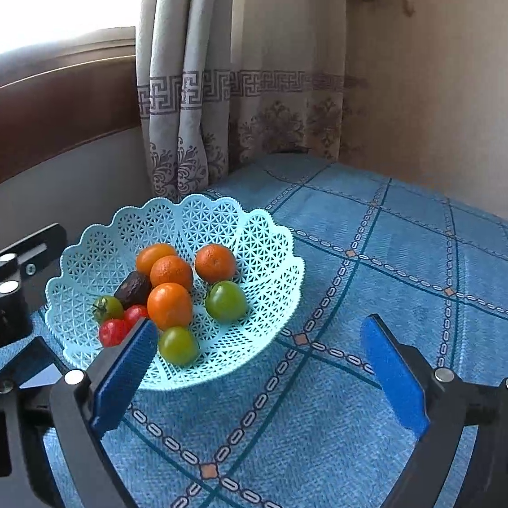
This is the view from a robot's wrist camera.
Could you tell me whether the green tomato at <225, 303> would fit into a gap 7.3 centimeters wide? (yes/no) yes
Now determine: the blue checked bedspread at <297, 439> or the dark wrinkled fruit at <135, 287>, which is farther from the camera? the dark wrinkled fruit
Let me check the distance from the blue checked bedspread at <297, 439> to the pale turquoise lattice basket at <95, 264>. approximately 23.5 centimeters
